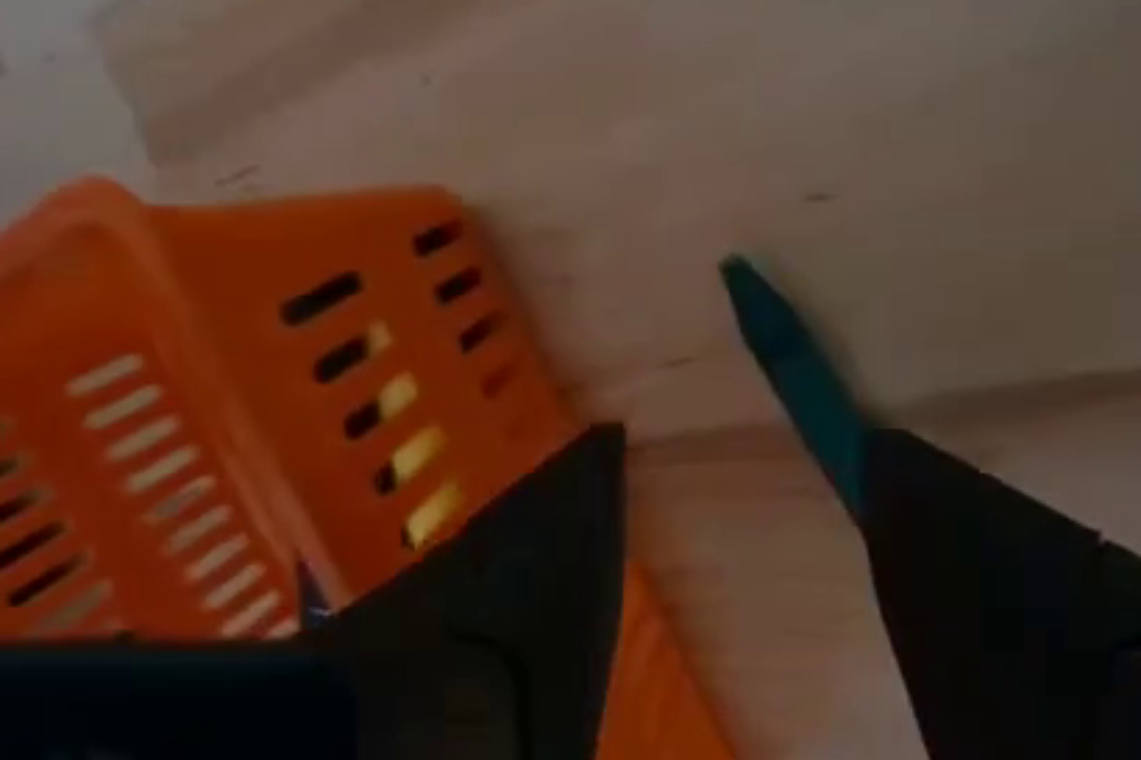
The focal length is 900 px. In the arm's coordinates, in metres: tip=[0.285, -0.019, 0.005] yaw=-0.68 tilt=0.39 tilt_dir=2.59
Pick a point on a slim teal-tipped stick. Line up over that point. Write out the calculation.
Slim teal-tipped stick: at (791, 380)
Where the gripper would land: (795, 408)
Gap right in the picture ~ -0.001 m
Gap up in the picture ~ 0.004 m
Picture right, in the arm's axes = (cos(yaw), sin(yaw)) = (cos(-0.68), sin(-0.68)) = (0.778, -0.629)
Picture up, in the arm's axes = (-sin(yaw), cos(yaw)) = (0.629, 0.778)
Move = gap right * picture right + gap up * picture up = -0.001 * (0.778, -0.629) + 0.004 * (0.629, 0.778) = (0.002, 0.004) m
New position = tip + move = (0.285, -0.019) + (0.002, 0.004) = (0.287, -0.015) m
Length of the move = sqrt(0.002**2 + 0.004**2) = 0.004 m
Lined up to begin with (within 0.02 m)? 0.004 < 0.02, so yes
